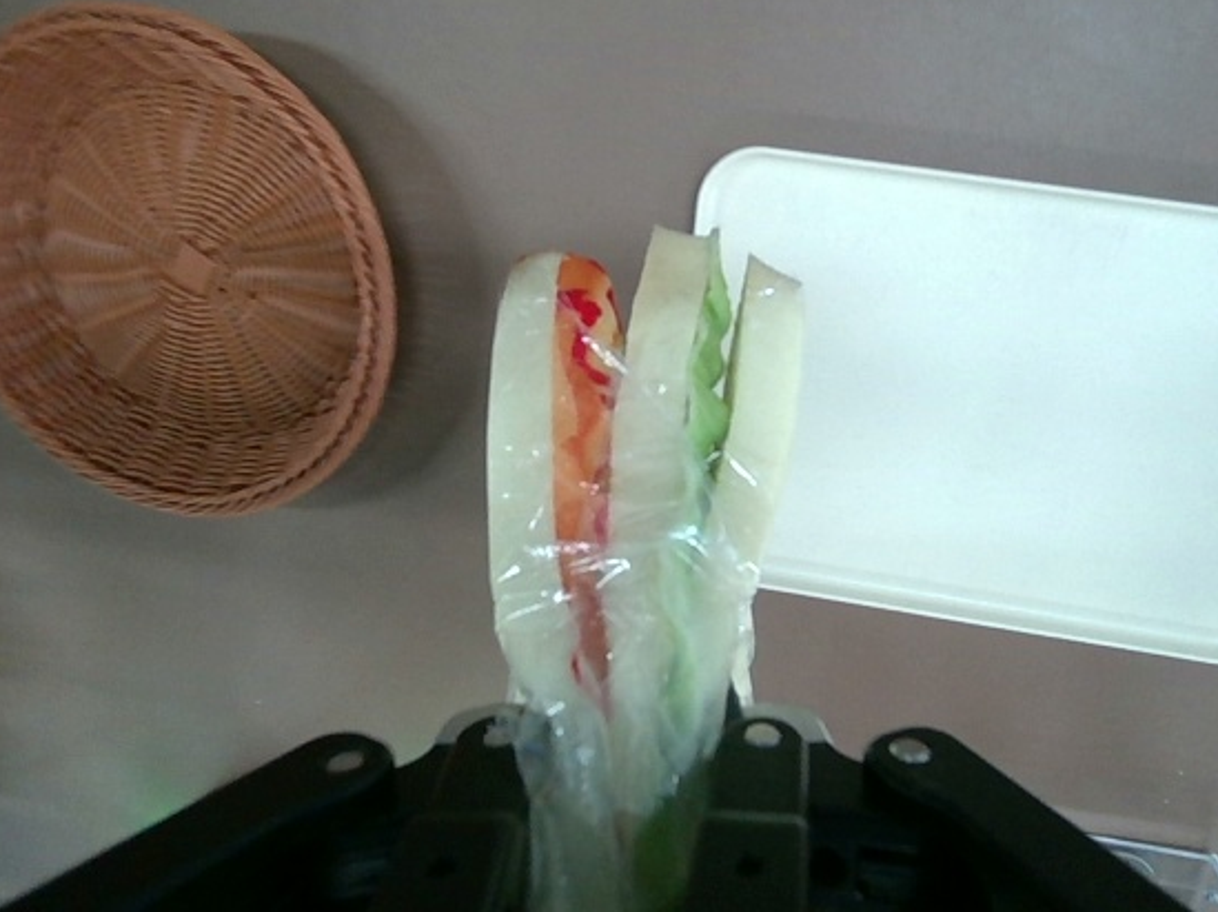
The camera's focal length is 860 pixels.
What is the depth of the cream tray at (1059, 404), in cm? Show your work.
Physical span ≈ 26.9 cm
Edges: (1005, 628), (1062, 188)
Apparent span = √((1062 − 1005)² + (628 − 188)²) = 444 px
Distance = focal length × physical span ÷ apparent span = 860 × 26.9 ÷ 444 = 52.1 cm
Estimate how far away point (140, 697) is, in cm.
65.3
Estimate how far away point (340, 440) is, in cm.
50.0
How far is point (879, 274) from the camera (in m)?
0.484
